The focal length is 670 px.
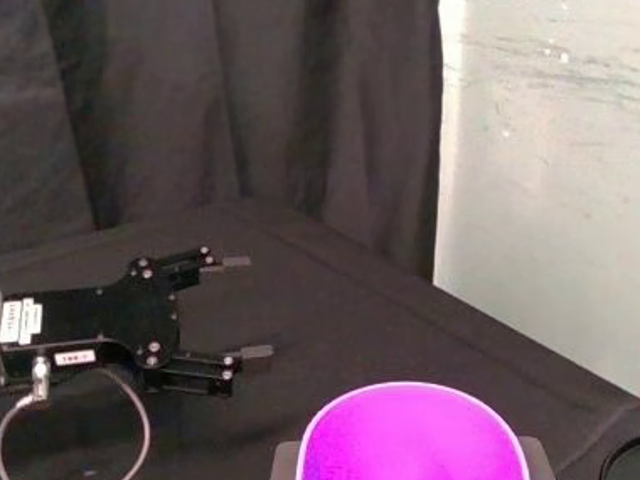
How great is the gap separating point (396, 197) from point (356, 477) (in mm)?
849

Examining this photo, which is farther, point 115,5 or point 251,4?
point 251,4

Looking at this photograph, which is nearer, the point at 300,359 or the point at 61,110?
the point at 300,359

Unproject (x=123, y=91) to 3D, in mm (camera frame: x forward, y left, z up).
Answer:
(809, 234, 177)

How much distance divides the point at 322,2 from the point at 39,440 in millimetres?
631

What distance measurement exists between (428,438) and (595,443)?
0.338 m

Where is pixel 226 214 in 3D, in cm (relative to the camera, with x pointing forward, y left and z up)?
(87.1, 12.0, 3.3)

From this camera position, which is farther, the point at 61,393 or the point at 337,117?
the point at 337,117

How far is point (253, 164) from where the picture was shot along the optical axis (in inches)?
36.26

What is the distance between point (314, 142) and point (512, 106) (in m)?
0.280

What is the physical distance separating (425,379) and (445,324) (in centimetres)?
8.9

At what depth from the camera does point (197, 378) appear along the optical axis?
1.270 feet

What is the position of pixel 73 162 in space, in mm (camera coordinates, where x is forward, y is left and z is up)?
(793, 287, 90)

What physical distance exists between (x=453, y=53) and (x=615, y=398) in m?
0.613

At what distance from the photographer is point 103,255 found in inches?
30.24

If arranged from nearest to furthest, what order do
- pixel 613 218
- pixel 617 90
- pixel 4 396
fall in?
1. pixel 4 396
2. pixel 617 90
3. pixel 613 218

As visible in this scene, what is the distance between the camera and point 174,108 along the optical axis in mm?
844

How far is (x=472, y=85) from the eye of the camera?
0.948m

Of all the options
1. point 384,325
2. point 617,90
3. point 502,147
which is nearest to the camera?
point 384,325

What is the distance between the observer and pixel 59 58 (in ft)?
2.462

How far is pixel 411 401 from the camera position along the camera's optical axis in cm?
16.4

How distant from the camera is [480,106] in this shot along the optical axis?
94.5 centimetres

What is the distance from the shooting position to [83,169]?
32.07 inches
